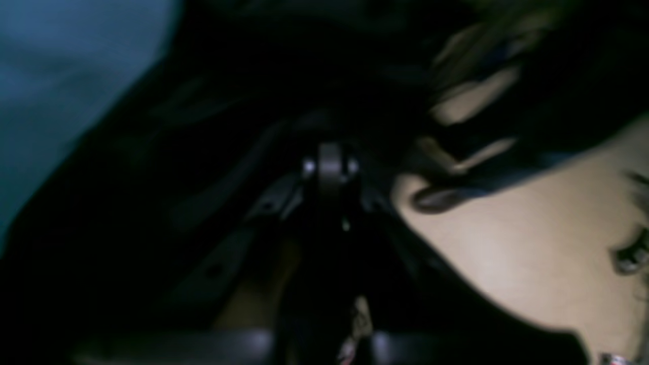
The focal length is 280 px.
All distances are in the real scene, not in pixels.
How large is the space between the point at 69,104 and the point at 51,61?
0.110 feet

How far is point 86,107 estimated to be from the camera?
0.17m

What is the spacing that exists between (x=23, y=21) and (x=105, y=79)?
0.216 ft

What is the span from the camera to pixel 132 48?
187mm

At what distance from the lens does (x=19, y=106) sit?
0.16 metres

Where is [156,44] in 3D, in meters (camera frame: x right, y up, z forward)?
(-0.122, 0.099, 0.192)

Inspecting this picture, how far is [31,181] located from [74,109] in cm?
4.9

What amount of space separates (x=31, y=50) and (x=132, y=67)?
0.193ft

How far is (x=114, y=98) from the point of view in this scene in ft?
0.58

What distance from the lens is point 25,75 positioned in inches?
6.56

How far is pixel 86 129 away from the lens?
0.549 feet

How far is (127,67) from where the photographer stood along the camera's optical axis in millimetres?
183

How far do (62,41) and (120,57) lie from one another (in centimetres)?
3.6

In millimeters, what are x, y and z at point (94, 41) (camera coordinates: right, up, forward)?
(-158, 97, 183)

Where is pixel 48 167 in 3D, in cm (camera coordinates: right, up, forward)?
(-16.4, 1.0, 15.8)

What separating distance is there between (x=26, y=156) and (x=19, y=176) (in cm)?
1.2

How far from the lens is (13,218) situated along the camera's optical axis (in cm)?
13.1

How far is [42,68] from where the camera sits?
0.17 meters
